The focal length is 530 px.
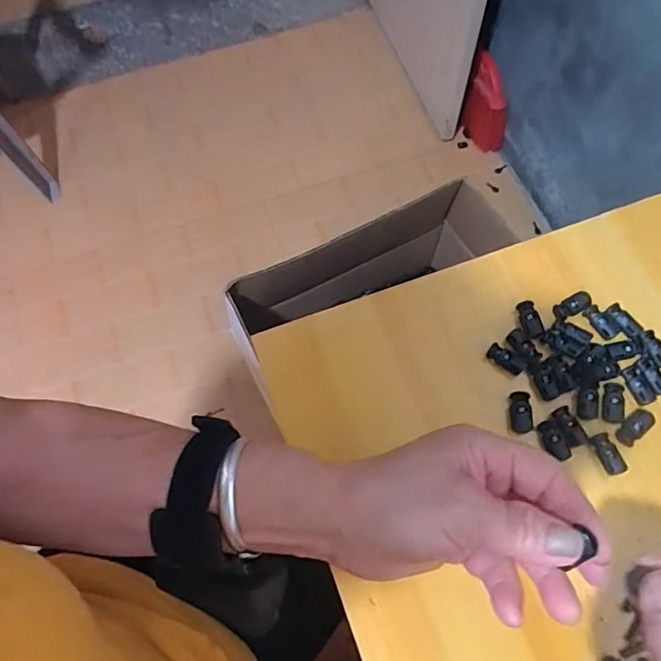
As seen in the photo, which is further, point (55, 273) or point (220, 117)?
point (220, 117)

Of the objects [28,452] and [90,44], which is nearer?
[28,452]

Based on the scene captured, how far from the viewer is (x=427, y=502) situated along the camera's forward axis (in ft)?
0.72

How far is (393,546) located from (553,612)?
0.08m

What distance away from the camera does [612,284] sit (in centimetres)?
39.7

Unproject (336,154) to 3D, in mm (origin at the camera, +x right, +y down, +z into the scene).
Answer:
(14, -381, 1140)

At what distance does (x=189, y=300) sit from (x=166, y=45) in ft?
2.29

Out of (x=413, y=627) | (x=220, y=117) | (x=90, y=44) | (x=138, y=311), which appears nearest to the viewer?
(x=413, y=627)

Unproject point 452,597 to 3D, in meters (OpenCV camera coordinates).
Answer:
(0.075, 0.165, 0.325)

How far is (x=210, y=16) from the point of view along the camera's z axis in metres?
1.34

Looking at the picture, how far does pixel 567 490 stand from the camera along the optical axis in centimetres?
24.1

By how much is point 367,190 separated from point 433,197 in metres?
0.42

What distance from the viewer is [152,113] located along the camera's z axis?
47.81 inches

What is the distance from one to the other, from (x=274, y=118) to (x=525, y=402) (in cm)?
105.0

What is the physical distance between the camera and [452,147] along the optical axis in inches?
44.83

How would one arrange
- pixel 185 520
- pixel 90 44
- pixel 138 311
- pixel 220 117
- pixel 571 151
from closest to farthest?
pixel 185 520
pixel 571 151
pixel 138 311
pixel 220 117
pixel 90 44

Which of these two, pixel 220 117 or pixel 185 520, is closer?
pixel 185 520

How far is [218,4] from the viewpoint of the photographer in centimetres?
133.4

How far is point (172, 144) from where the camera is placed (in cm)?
117.6

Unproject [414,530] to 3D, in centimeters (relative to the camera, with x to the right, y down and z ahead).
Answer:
(3.5, 8.4, 22.2)

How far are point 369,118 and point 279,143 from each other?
0.738 feet

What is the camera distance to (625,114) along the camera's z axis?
76.6cm

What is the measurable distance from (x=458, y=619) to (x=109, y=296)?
0.91 m
